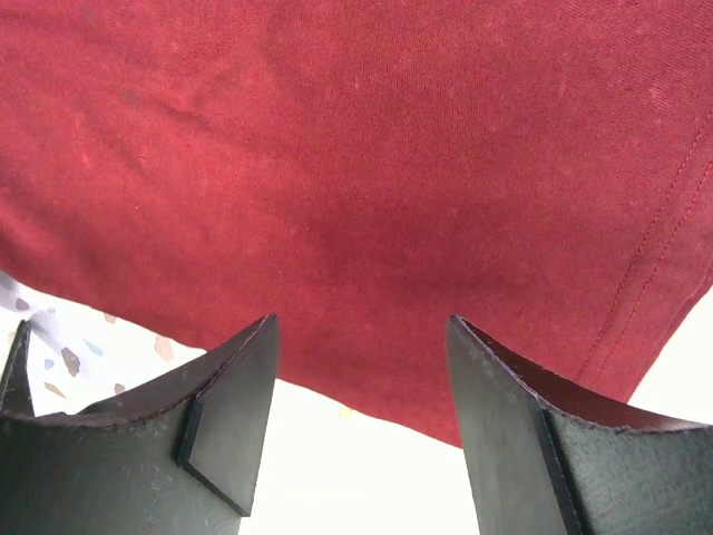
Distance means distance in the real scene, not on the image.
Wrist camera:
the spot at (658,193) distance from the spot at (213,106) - 0.17 m
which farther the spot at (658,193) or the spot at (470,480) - the spot at (658,193)
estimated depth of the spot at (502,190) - 0.16 m
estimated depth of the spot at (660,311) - 0.16 m
